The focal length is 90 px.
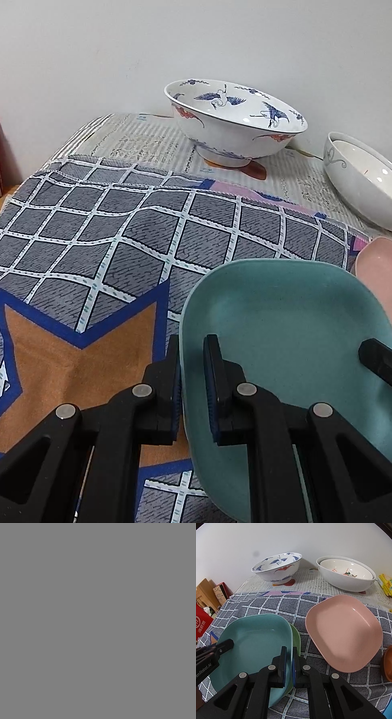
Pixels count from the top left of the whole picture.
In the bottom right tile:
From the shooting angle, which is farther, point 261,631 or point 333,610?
point 333,610

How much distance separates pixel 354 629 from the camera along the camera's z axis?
6.17 inches

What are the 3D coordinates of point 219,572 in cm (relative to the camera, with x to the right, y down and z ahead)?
(-51.6, -35.6, 42.9)

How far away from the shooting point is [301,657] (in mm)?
93

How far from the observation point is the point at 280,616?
0.140 meters

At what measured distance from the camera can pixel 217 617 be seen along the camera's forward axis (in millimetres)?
269

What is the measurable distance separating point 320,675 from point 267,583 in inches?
13.75

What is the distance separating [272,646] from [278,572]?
202mm

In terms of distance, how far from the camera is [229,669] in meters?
0.120

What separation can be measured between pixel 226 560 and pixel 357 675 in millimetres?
728

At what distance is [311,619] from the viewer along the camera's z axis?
0.171 m

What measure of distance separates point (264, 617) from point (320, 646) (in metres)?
0.104

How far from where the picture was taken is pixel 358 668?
9.8 centimetres

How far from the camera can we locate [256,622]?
15.8 cm

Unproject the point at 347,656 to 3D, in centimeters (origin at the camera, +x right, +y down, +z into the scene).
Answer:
(9.2, 5.8, 13.1)

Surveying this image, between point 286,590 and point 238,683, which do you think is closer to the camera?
point 238,683

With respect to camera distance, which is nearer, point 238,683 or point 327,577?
point 238,683
